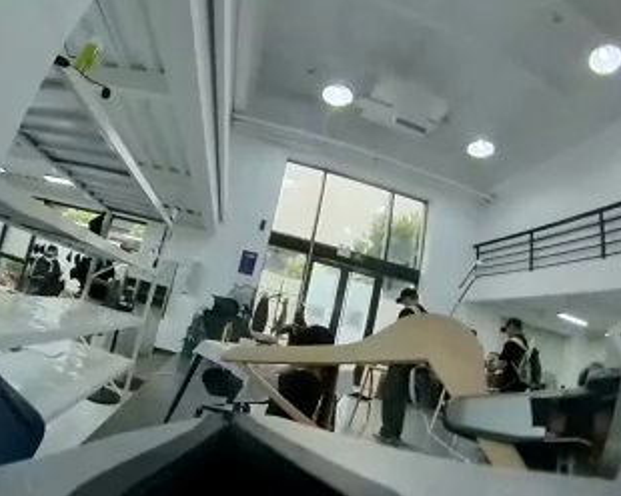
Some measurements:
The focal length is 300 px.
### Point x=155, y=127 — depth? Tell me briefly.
Estimated at 2.62 m.

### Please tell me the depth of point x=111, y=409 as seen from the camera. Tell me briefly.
Somewhere near 2.03 m.

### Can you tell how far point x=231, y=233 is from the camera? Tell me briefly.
5.35 m.

